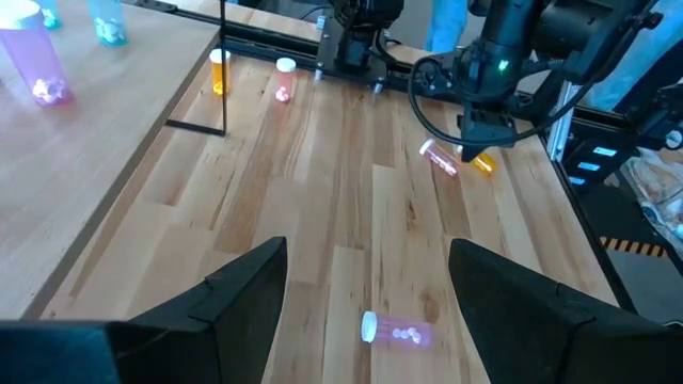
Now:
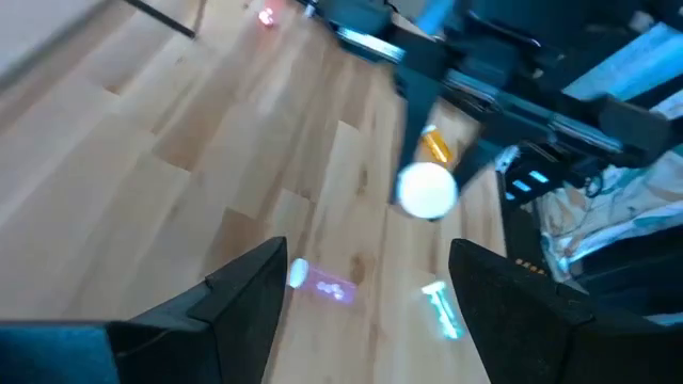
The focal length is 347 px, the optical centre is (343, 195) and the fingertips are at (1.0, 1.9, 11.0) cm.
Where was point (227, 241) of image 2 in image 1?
[296, 312]
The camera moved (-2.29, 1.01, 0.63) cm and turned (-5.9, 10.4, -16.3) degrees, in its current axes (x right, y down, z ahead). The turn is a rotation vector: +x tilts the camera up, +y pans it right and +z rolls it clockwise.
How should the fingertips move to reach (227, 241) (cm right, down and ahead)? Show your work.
Match in image 1: (296, 312)
Lens distortion: small
Corrected for the turn = (296, 312) rotated by (5.9, -10.4, 16.3) degrees = (205, 251)
Shift in x = 205 - 227 = -22 px
Pixels from centre = 205 - 343 = -138 px
Depth = (focal length * move right - pixels from centre * move ahead) / shift = (347 * (-2.29) - (-138) * 0.63) / (-22) = (-794.63 - (-86.94)) / (-22) = -707.69 / (-22) = 32.2 cm
Right of the camera = (x - centre x) * depth / focal length = (227 - 343) * 32.2 / 347 = -10.8 cm
Down from the camera = (y - centre y) * depth / focal length = (241 - 195) * 32.2 / 347 = 4.3 cm
Offset = (right, down, depth) - fingertips = (-10.8, 4.3, 32.2) - (1.0, 1.9, 11.0) = (-11.8, 2.4, 21.2) cm
Between the fingers? no
